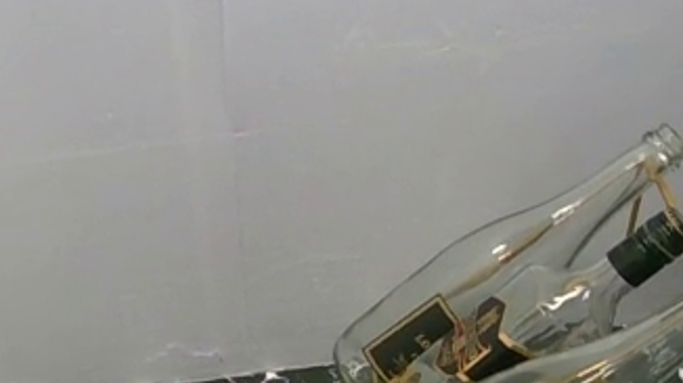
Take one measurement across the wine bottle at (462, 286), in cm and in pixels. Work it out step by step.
Actual span ≈ 29.8 cm
Edge pixels: (336, 372), (680, 139)
Apparent span = sqrt((680 - 336)^2 + (372 - 139)^2) = 415 px
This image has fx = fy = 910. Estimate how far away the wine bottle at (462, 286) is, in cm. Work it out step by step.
Distance = focal length * actual span / apparent span = 910 * 29.8 / 415 = 65.3 cm
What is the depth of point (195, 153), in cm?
70.8
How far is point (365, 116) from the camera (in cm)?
70.5
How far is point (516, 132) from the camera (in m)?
0.726
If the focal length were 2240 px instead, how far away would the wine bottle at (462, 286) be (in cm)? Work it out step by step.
Distance = focal length * actual span / apparent span = 2240 * 29.8 / 415 = 160.8 cm
